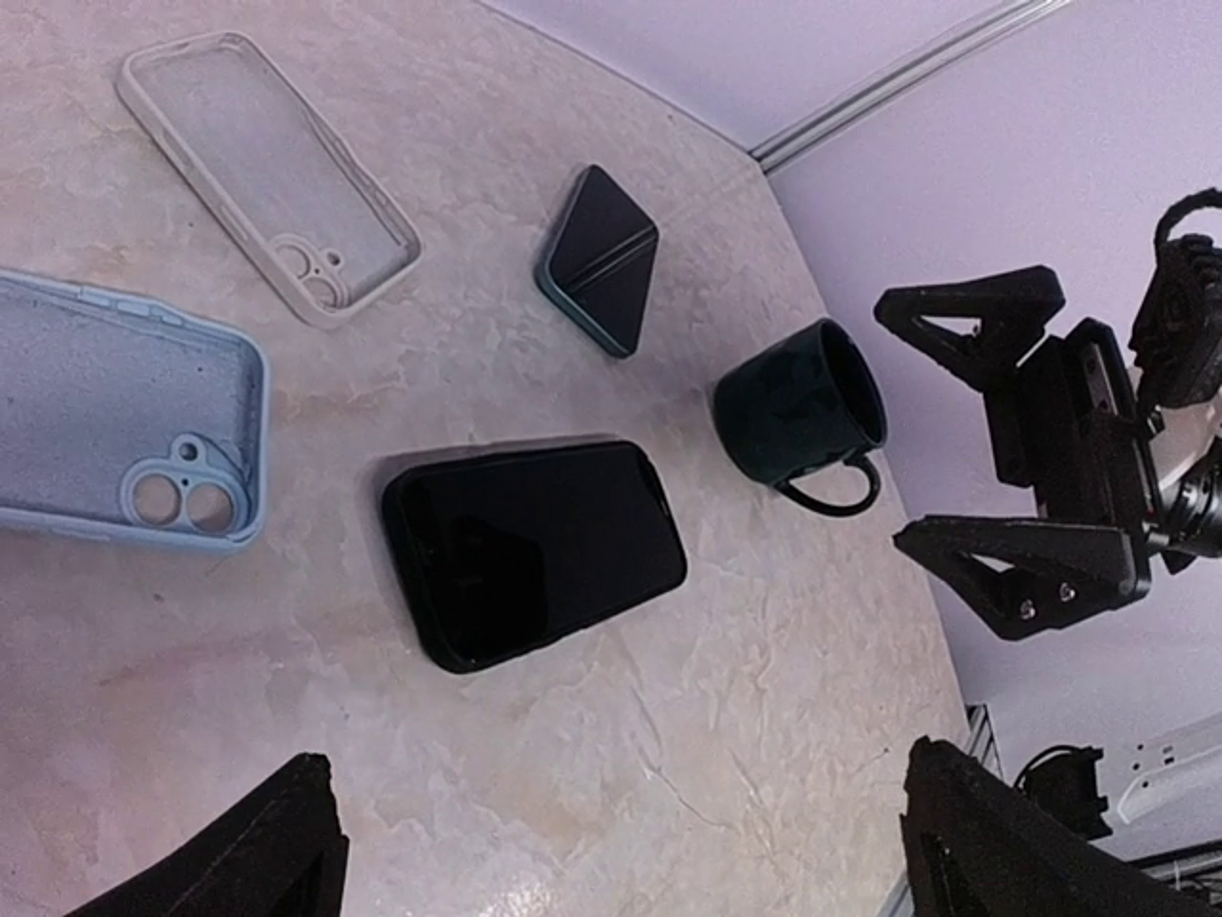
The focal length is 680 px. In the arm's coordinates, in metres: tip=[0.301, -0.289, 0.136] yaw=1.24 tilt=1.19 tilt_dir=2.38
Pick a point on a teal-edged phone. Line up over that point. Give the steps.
Teal-edged phone: at (596, 266)
Going straight down, the gripper lands at: (310, 793)
Gap right in the picture: about 0.105 m
Gap up in the picture: about 0.283 m
Picture right, in the arm's axes = (cos(yaw), sin(yaw)) = (cos(1.24), sin(1.24)) = (0.325, 0.946)
Picture up, in the arm's axes = (-sin(yaw), cos(yaw)) = (-0.946, 0.325)
Move = gap right * picture right + gap up * picture up = 0.105 * (0.325, 0.946) + 0.283 * (-0.946, 0.325) = (-0.234, 0.191) m
Target = tip + move = (0.301, -0.289) + (-0.234, 0.191) = (0.067, -0.098) m
Length of the move = sqrt((-0.234)^2 + 0.191^2) = 0.302 m
Already lined up (within 0.02 m)? 0.302 >= 0.02, so no
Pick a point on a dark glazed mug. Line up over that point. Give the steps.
Dark glazed mug: at (799, 409)
Going straight down, the gripper lands at: (310, 793)
Gap right in the picture: about 0.227 m
Gap up in the picture: about 0.221 m
Picture right, in the arm's axes = (cos(yaw), sin(yaw)) = (cos(1.24), sin(1.24)) = (0.325, 0.946)
Picture up, in the arm's axes = (-sin(yaw), cos(yaw)) = (-0.946, 0.325)
Move = gap right * picture right + gap up * picture up = 0.227 * (0.325, 0.946) + 0.221 * (-0.946, 0.325) = (-0.135, 0.287) m
Target = tip + move = (0.301, -0.289) + (-0.135, 0.287) = (0.166, -0.002) m
Length of the move = sqrt((-0.135)^2 + 0.287^2) = 0.317 m
Already lined up (within 0.02 m)? 0.317 >= 0.02, so no
